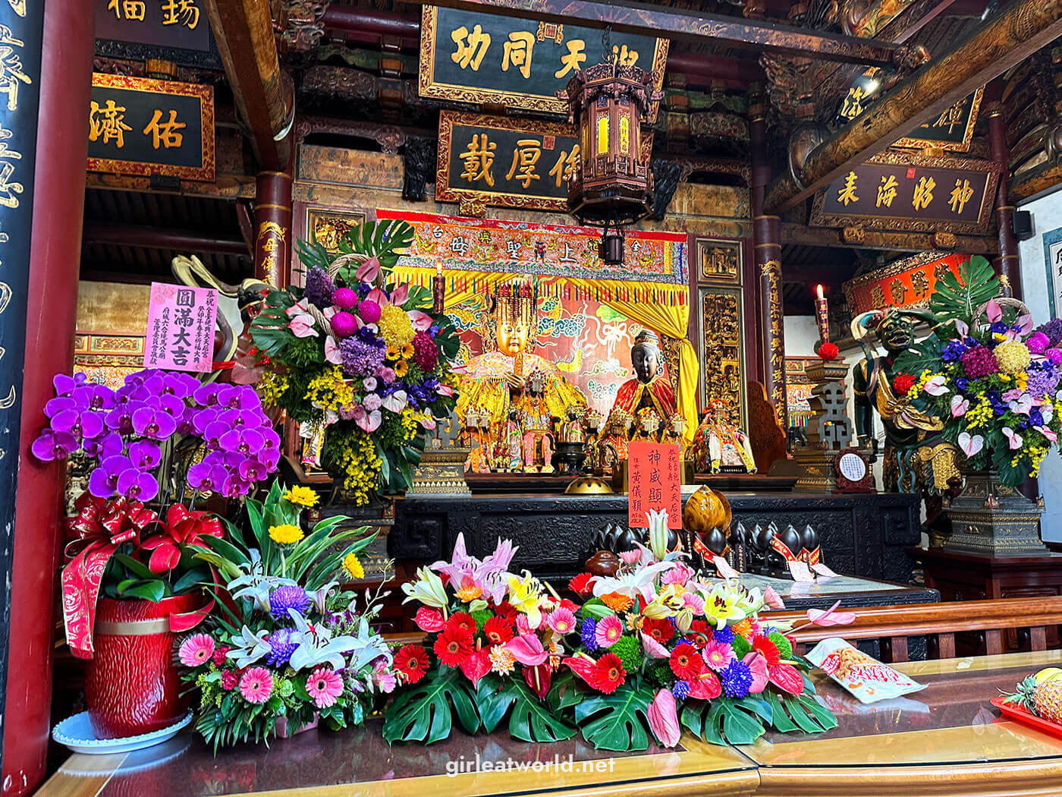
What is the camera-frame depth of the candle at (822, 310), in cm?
400.8
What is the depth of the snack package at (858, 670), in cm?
118.5
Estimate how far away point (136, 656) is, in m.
0.94
